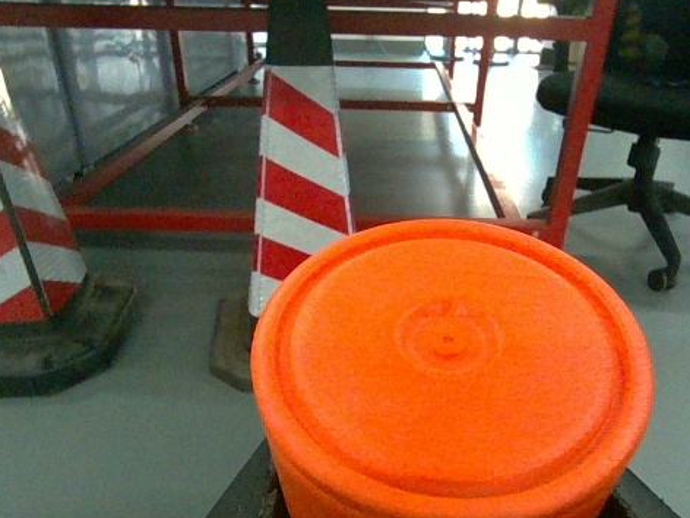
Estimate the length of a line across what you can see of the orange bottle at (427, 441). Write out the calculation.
Real size ≈ 4.0 cm
Edges: (268, 441), (641, 441)
Size in the image = 641 - 268 = 373 px
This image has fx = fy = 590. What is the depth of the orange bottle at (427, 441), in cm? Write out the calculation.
Depth = focal length * real size / size in the image = 590 * 4.0 / 373 = 6.3 cm
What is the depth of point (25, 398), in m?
1.004
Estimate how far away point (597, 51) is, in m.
1.138
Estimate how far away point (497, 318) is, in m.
0.069
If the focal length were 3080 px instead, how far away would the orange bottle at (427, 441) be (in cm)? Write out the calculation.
Depth = focal length * real size / size in the image = 3080 * 4.0 / 373 = 33.0 cm
